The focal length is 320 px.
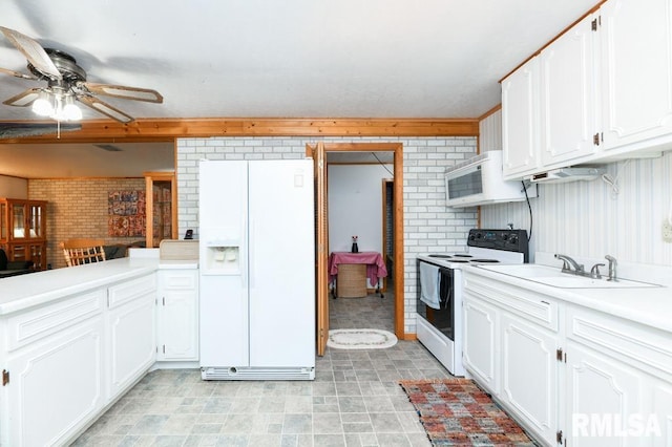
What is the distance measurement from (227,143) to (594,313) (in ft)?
11.1

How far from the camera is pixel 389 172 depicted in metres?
5.97

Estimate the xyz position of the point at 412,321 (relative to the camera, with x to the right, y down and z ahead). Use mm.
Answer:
(846, 1091, 3527)

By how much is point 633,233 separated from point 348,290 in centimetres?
416

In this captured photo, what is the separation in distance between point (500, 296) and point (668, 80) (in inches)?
52.7

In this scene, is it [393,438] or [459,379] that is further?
[459,379]

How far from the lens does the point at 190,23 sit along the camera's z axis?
178cm

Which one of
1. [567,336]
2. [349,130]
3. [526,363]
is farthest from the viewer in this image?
[349,130]

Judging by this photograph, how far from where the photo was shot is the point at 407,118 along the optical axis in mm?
3445

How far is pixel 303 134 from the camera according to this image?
3.45 metres

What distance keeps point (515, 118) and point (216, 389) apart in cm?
307

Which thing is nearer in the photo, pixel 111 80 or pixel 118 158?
pixel 111 80

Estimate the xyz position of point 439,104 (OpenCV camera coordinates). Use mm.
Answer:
(998, -1150, 3062)

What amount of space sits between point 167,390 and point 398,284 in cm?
234

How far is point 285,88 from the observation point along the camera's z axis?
265 centimetres

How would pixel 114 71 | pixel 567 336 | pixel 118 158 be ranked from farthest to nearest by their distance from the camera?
pixel 118 158 → pixel 114 71 → pixel 567 336

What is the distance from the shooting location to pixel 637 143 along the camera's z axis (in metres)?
1.46

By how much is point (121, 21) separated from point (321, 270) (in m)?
2.28

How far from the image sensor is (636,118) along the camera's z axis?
4.75ft

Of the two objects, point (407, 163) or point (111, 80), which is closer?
point (111, 80)

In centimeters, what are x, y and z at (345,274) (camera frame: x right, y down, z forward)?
(17, 89, 552)

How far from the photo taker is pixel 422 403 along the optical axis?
2.22 metres

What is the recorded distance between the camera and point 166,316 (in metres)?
2.72
